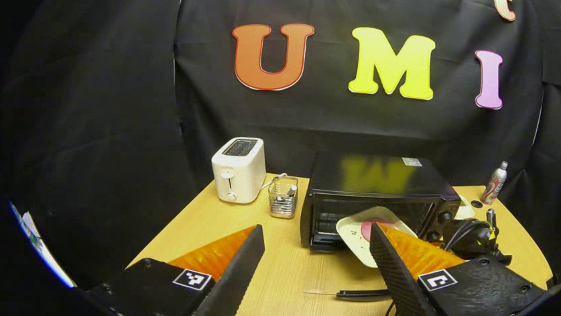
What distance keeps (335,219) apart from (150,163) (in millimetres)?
672

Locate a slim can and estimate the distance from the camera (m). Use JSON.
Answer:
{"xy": [494, 183], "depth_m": 0.424}

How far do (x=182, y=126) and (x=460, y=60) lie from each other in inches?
45.44

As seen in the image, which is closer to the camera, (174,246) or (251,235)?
(251,235)

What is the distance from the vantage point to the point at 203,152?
86.9 cm

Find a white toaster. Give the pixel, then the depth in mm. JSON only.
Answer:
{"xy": [238, 169], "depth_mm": 551}

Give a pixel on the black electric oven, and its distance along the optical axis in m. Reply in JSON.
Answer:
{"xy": [378, 181], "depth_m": 0.396}

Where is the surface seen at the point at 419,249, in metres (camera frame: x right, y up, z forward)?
(0.075, -0.063, 0.094)

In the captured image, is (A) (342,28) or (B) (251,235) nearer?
(B) (251,235)

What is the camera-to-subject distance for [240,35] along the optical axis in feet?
2.177

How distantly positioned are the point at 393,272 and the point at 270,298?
1.152 ft

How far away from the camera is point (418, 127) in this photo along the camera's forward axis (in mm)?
656

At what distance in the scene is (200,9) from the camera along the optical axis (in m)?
0.613

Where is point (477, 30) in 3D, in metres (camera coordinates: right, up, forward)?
(0.762, 0.581, 0.420)

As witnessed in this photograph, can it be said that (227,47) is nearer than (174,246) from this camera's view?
No

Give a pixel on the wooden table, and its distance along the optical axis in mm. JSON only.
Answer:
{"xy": [217, 215], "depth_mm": 562}

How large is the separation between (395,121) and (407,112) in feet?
0.189

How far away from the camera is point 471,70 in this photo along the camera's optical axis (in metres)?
0.502

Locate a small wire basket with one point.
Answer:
(283, 196)

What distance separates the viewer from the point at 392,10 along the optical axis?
0.523m

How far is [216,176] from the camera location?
1.880 ft

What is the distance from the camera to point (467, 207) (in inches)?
17.97
